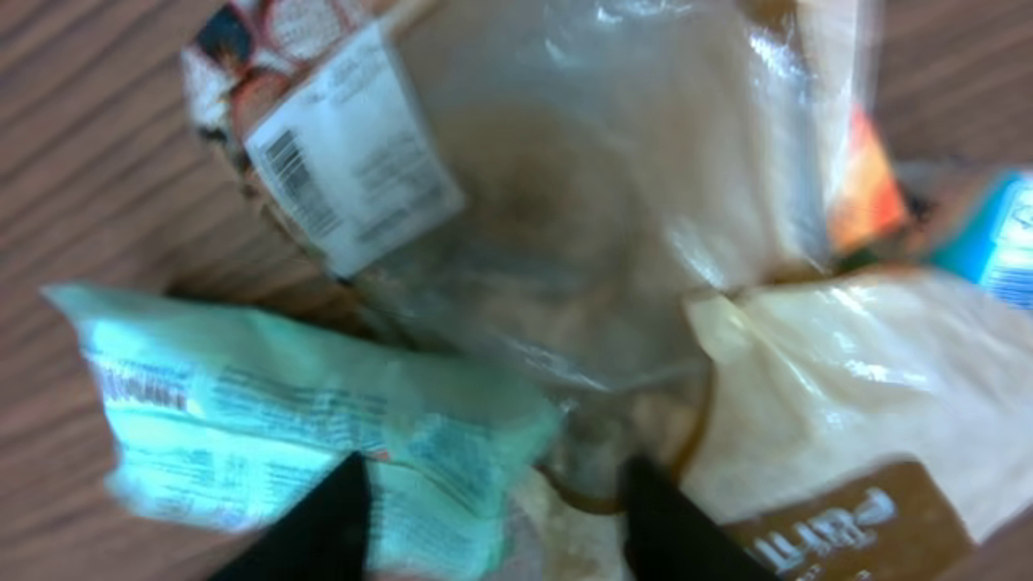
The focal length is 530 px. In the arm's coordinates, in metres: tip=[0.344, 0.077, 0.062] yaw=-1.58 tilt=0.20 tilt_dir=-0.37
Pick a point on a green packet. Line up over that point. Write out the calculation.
Green packet: at (249, 394)
Spot straight below the gripper: (501, 390)
Gap right in the image ≈ -0.065 m
Gap up in the image ≈ -0.003 m
Image right, in the arm's axes = (cos(yaw), sin(yaw)) = (cos(-1.58), sin(-1.58)) = (-0.009, -1.000)
Image up, in the arm's axes = (-sin(yaw), cos(yaw)) = (1.000, -0.009)
Move = gap right × image right + gap up × image up = -0.065 × (-0.009, -1.000) + (-0.003) × (1.000, -0.009) = (-0.002, 0.065) m
Goal = tip + move = (0.344, 0.077) + (-0.002, 0.065) = (0.342, 0.142) m
Distance to move = √((-0.002)² + 0.065²) = 0.065 m
Lined up to begin with (within 0.02 m)? 0.065 ≥ 0.02, so no
